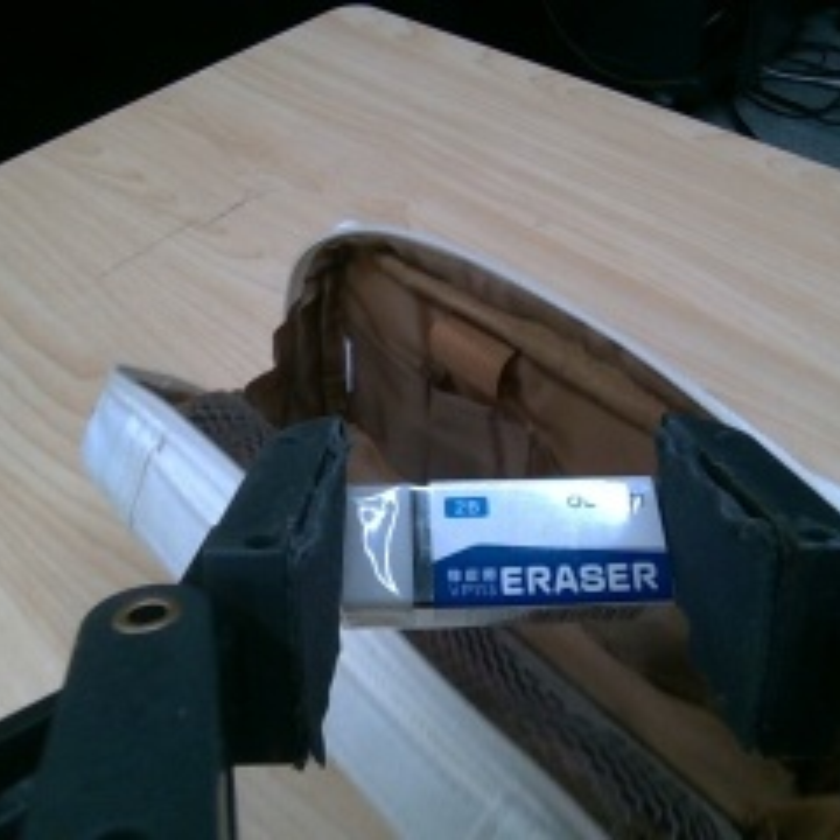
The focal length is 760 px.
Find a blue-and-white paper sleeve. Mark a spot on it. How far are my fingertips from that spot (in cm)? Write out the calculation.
Where the fingertips would meet: pixel (499, 463), depth: about 11.2 cm
Blue-and-white paper sleeve: pixel (523, 558), depth: about 8.7 cm
Forward = object depth - fingertip depth = 8.7 - 11.2 = -2.5 cm
Right of the fingertips: about 0.1 cm
Down from the fingertips: about 0.9 cm
Distance = sqrt(forward^2 + right^2 + down^2) = sqrt((-2.5)^2 + 0.1^2 + 0.9^2) = 2.7 cm
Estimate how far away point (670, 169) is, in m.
0.41
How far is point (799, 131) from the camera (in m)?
1.62
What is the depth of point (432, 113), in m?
0.47
